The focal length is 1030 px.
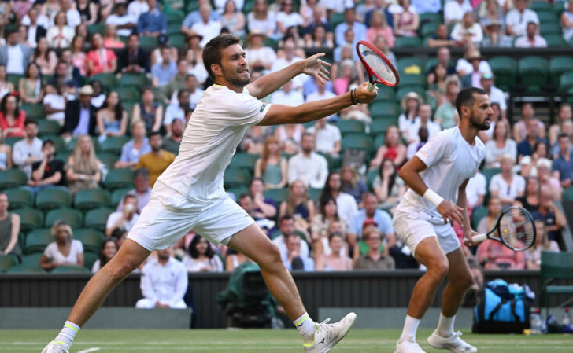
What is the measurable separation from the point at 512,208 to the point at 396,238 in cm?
595

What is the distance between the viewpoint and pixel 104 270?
609 cm

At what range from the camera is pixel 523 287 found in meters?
12.0

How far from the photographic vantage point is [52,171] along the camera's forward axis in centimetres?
1510

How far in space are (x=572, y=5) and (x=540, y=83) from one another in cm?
212

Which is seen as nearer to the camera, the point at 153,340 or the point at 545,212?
the point at 153,340

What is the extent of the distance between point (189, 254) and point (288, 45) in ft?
15.0

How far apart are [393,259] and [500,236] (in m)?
5.45

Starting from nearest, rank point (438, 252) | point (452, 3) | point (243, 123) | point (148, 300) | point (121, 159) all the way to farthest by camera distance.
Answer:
point (243, 123) → point (438, 252) → point (148, 300) → point (121, 159) → point (452, 3)

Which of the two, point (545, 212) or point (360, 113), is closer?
point (545, 212)

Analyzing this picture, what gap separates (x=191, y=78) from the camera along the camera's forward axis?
639 inches

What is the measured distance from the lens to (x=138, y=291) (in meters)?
13.4

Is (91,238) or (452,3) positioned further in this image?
(452,3)

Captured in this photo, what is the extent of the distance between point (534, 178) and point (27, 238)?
7076 mm

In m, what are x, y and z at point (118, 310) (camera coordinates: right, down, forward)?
(-2.14, 1.71, 13.08)

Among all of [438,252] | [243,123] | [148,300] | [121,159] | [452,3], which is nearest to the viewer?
[243,123]

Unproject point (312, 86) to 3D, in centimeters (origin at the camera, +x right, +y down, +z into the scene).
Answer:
(42, -147, 1682)

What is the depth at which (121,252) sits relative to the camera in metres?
6.09

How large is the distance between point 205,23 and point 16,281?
21.9ft

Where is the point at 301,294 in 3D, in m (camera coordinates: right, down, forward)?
(0.20, 1.50, 13.12)

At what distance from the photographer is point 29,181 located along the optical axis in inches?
599

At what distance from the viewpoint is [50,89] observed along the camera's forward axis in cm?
1659

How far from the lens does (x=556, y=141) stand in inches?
631
